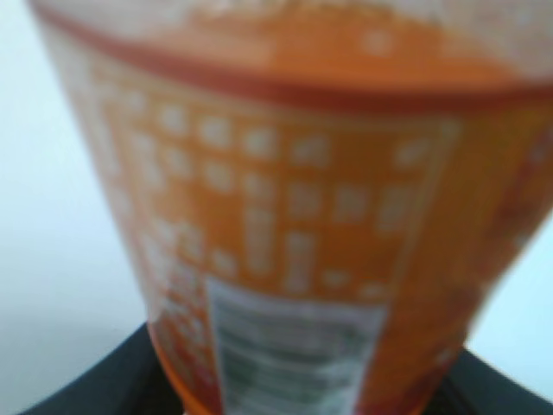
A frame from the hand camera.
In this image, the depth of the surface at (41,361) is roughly 164 mm.
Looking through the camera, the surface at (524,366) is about 172 mm away.
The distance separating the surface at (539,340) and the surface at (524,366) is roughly 16 mm.
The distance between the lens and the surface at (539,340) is 180 mm.
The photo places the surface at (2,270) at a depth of 193 mm.
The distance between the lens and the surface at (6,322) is 174 mm.
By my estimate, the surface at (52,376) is 160 mm from the camera.
